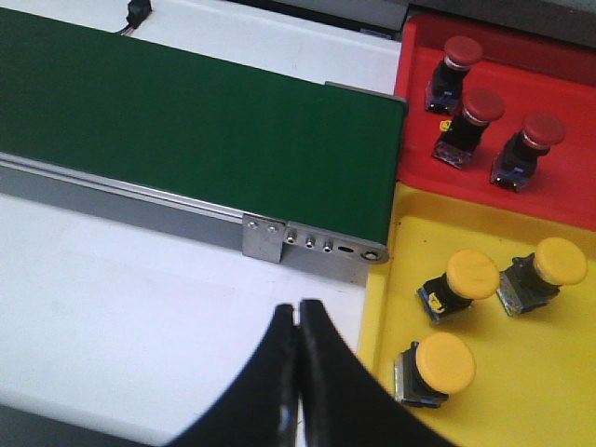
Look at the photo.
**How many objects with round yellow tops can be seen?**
Three

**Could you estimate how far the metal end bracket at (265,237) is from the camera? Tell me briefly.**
364mm, roughly.

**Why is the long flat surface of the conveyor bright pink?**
The conveyor's long flat surface is actually dark green, not bright pink.

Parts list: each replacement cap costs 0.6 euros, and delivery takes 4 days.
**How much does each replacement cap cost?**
Each replacement cap costs 0.6 euros.

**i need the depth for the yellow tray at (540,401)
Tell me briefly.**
Approximately 357mm.

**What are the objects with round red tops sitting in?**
In the red tray

